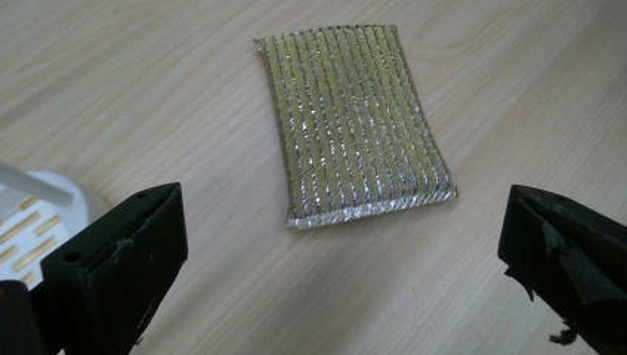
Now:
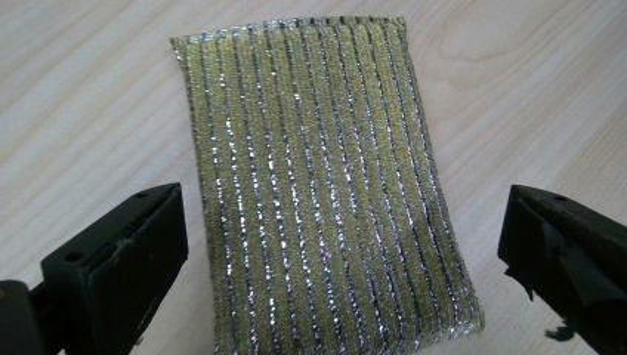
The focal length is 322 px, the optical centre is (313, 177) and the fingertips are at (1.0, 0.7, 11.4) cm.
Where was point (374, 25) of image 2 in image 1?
[378, 29]
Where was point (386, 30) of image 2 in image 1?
[385, 32]
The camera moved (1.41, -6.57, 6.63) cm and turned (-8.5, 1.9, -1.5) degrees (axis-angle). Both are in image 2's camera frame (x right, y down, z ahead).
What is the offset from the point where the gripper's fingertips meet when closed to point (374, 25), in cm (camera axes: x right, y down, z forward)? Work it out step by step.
Match in image 1: (378, 29)
Lens distortion: small
Corrected for the turn = (378, 29) rotated by (8.5, -1.9, 1.5) degrees = (377, -30)
Parallax in y = -30 - 25 = -55 px
Pixels from centre = -30 - 177 = -207 px
Depth = (focal length · move down - pixels from centre · move ahead) / parallax = (322 · (-6.57) - (-207) · 6.63) / (-55) = (-2115.54 - (-1372.41)) / (-55) = -743.13 / (-55) = 13.5 cm
Right of the camera = (x - centre x) · depth / focal length = (374 - 313) · 13.5 / 322 = 2.6 cm
Down from the camera = (y - centre y) · depth / focal length = (25 - 177) · 13.5 / 322 = -6.4 cm
From the fingertips = (right, down, depth) - fingertips = (2.6, -6.4, 13.5) - (1.0, 0.7, 11.4) = (1.6, -7.1, 2.1) cm
If I closed now, would that point be between the fingertips? no
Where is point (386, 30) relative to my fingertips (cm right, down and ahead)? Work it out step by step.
Match in image 1: (385, 32)
Lens distortion: small
Corrected for the turn = (385, 32) rotated by (8.5, -1.9, 1.5) degrees = (384, -27)
Parallax in y = -27 - 30 = -57 px
Pixels from centre = -27 - 177 = -204 px
Depth = (focal length · move down - pixels from centre · move ahead) / parallax = (322 · (-6.57) - (-204) · 6.63) / (-57) = (-2115.54 - (-1352.52)) / (-57) = -763.02 / (-57) = 13.4 cm
Right of the camera = (x - centre x) · depth / focal length = (386 - 313) · 13.4 / 322 = 3.0 cm
Down from the camera = (y - centre y) · depth / focal length = (30 - 177) · 13.4 / 322 = -6.1 cm
From the fingertips = (right, down, depth) - fingertips = (3.0, -6.1, 13.4) - (1.0, 0.7, 11.4) = (2.0, -6.8, 2.0) cm
If I closed now, would that point be between the fingertips? no
